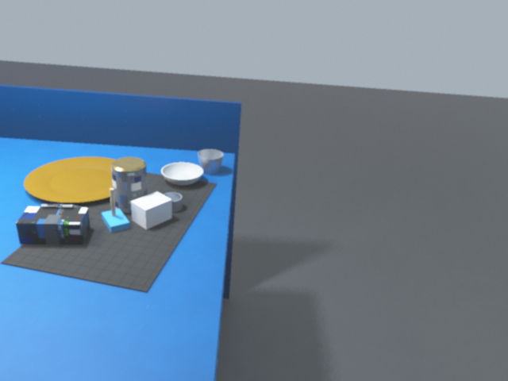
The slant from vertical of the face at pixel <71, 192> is 84 deg.
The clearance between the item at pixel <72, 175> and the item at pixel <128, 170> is 0.013 meters.
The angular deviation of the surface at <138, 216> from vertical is 0 deg.
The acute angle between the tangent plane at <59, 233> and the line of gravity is 0 deg.
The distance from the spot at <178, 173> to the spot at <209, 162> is 0.088 meters.
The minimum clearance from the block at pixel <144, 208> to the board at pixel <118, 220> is 0.015 meters.
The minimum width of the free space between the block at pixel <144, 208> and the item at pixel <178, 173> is 0.107 meters.
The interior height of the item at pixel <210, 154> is 0.046 meters.
